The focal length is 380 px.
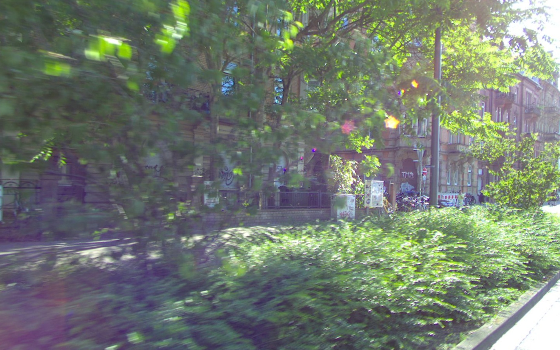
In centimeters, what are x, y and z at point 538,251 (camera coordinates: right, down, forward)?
(433, 125, 681)

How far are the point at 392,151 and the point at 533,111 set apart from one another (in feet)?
98.3

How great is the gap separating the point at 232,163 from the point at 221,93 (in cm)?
56

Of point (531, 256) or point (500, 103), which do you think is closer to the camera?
point (531, 256)

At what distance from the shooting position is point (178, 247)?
764cm

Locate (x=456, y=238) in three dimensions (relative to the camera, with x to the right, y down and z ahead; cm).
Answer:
(254, 89, 575)

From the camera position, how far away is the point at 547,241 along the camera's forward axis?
24.4ft

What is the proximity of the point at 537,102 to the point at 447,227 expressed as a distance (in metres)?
55.8

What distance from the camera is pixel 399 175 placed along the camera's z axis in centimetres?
3367

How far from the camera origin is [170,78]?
3.04 meters

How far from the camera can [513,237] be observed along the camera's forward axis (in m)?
6.85

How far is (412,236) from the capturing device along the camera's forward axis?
506 centimetres

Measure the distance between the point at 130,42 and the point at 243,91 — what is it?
1716mm

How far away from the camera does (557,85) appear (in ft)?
208

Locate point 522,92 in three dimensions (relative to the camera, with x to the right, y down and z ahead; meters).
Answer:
(30.70, -10.06, 51.79)

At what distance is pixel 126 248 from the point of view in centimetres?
751

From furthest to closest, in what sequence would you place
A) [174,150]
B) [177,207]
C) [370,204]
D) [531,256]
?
[370,204] → [531,256] → [177,207] → [174,150]

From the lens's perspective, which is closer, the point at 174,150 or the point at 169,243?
the point at 174,150

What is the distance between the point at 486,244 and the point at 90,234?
215 inches

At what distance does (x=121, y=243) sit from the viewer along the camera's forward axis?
26.0ft

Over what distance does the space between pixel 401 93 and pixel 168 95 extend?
1960 mm

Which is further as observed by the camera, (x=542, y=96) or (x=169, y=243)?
(x=542, y=96)

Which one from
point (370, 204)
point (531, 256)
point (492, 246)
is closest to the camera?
point (492, 246)
